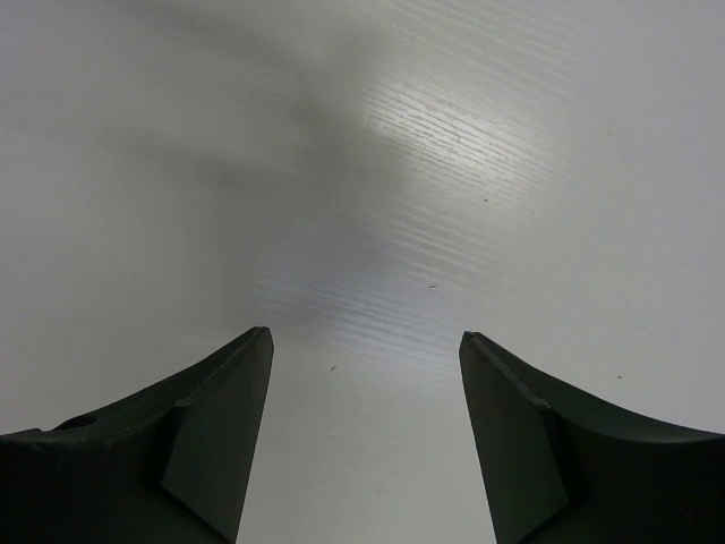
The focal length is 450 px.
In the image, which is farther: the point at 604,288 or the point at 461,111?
the point at 604,288

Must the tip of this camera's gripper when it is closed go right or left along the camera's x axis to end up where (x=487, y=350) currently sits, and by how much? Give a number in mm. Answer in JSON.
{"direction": "right", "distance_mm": 35}

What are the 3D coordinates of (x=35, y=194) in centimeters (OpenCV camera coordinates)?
(-14.6, -3.6, 19.2)

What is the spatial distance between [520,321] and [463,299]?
0.03 meters

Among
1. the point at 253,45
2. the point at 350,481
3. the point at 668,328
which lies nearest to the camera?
the point at 253,45

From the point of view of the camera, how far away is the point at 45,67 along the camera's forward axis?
175mm

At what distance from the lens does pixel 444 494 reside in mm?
272

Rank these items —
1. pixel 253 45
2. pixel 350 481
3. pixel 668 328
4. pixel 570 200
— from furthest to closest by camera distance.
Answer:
pixel 350 481
pixel 668 328
pixel 570 200
pixel 253 45

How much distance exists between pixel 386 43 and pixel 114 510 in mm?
178

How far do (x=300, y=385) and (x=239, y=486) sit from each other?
0.12 meters

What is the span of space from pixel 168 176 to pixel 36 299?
0.09 meters

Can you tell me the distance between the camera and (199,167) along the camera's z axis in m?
0.19

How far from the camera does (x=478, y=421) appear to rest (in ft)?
0.41

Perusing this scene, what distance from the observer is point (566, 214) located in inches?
8.30

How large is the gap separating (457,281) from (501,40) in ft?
0.35

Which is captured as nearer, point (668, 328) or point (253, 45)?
point (253, 45)

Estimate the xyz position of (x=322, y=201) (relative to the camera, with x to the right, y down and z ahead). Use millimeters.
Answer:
(-22, -34, 201)

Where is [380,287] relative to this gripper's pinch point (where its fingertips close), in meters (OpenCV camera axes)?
(0.007, -0.017, 0.070)

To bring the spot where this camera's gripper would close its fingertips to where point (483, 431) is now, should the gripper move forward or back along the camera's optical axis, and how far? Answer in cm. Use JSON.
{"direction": "back", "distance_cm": 2.8}

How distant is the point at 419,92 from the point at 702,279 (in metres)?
0.18

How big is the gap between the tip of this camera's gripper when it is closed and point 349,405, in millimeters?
106

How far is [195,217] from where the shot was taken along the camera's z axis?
20.0 centimetres

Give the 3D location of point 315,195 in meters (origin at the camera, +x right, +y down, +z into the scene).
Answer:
(-0.025, -0.037, 0.200)

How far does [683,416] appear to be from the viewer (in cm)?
26.1

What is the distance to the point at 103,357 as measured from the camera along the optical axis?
22.3 cm

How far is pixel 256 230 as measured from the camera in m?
0.20

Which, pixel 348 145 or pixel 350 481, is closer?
pixel 348 145
